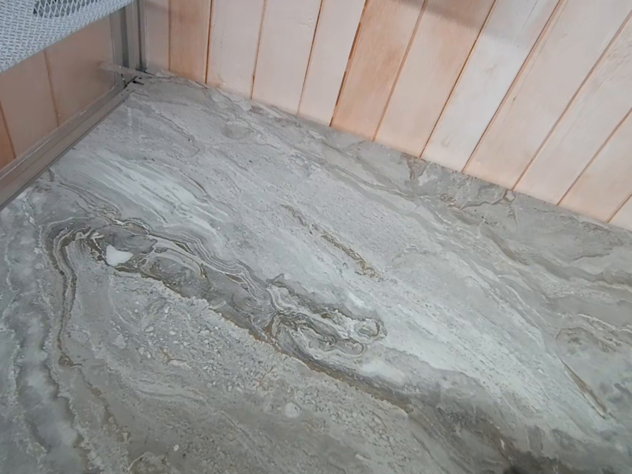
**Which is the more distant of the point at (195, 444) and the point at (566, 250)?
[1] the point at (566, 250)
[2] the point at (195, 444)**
[1]

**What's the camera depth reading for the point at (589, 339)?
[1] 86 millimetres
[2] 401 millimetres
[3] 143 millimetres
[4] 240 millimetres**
[2]

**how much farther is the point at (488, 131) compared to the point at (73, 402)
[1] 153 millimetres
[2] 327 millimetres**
[2]

